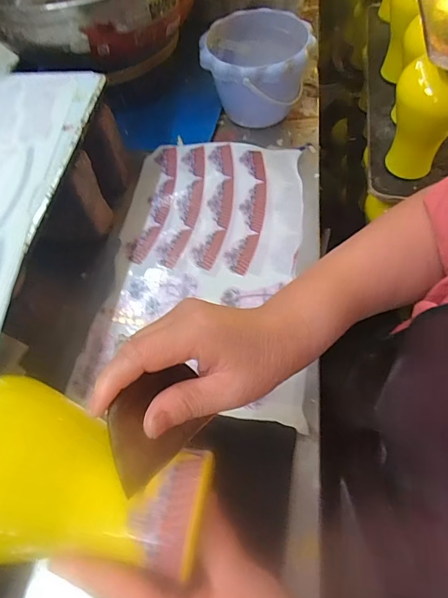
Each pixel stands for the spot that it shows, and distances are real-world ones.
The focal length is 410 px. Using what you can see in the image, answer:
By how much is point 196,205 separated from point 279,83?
0.663ft

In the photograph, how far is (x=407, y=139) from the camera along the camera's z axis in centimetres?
57.6

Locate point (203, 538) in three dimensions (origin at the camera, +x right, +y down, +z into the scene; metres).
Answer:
(-0.012, 0.136, 0.247)

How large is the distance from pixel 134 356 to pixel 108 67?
1.757 feet

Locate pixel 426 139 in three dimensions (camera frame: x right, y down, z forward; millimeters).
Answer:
(293, -232, 573)

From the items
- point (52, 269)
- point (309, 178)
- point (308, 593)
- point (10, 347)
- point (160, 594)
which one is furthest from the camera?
point (309, 178)

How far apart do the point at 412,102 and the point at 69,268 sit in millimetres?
507

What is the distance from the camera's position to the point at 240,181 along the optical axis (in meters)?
0.568

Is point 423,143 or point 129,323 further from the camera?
point 423,143

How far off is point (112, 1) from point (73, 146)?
202 millimetres

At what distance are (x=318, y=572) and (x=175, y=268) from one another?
33.6 cm

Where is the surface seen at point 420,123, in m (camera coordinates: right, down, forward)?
(0.274, -0.246, 0.553)

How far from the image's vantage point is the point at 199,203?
1.852 feet

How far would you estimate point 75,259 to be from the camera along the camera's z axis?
51.7 centimetres

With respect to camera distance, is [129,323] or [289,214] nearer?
[129,323]

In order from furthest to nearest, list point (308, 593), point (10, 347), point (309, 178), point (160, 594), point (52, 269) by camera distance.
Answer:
point (309, 178) > point (52, 269) > point (10, 347) > point (308, 593) > point (160, 594)

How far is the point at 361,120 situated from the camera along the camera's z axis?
48.92 inches

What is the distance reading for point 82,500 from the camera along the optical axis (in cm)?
23.8

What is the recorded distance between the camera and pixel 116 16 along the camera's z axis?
487 millimetres

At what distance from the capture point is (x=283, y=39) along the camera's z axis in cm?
61.7

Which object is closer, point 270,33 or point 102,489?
point 102,489

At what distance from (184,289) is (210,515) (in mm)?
282

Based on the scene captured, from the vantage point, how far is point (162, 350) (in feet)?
0.796
